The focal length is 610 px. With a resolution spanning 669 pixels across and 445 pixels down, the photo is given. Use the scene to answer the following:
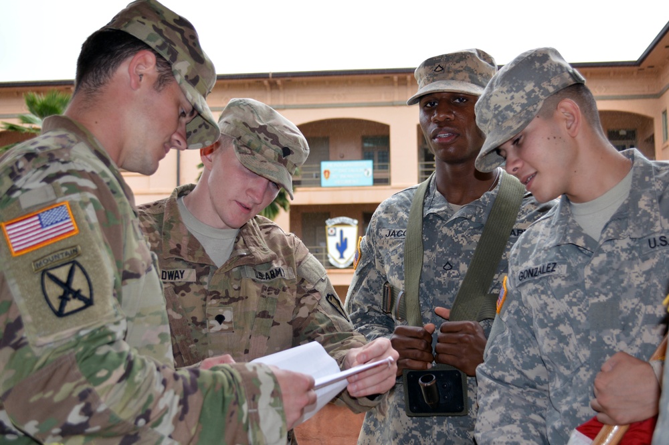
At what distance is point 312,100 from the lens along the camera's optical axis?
18.2 metres

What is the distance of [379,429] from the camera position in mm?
2893

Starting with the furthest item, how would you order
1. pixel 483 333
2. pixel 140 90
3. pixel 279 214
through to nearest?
1. pixel 279 214
2. pixel 483 333
3. pixel 140 90

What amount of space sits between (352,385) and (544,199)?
35.8 inches

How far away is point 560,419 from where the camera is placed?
1.94 m

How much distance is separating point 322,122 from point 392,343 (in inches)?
682

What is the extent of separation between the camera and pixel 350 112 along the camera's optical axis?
18.1 m

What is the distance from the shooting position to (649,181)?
1977mm

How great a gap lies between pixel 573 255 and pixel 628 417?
0.63m

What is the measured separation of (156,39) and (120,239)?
535mm

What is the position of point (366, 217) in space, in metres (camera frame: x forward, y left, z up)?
(19.59, -1.04, 0.15)

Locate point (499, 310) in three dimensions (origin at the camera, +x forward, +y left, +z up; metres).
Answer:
(2.27, -0.61, -0.33)

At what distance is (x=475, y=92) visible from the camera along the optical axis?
289 cm

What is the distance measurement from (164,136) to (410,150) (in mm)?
16841

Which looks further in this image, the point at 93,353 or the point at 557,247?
the point at 557,247

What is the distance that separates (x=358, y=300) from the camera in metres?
3.06

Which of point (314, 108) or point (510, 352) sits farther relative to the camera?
point (314, 108)

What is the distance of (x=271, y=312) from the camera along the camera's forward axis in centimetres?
230

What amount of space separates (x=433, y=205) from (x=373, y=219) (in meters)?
0.32

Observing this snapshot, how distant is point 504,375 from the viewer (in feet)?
6.89

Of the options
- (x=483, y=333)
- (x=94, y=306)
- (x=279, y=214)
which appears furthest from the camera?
(x=279, y=214)

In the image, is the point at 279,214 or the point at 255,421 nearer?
the point at 255,421

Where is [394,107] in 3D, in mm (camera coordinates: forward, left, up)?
(17859, -1751, 3365)
